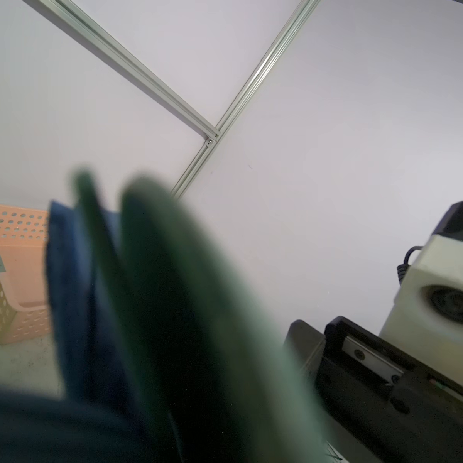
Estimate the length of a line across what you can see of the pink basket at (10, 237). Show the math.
True size ≈ 21.8 cm
Edge pixels: (8, 206), (12, 342)
Apparent size = √((12 − 8)² + (342 − 206)²) = 136 px
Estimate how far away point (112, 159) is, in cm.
69.5
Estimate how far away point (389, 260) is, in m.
0.639
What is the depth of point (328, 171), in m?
0.720
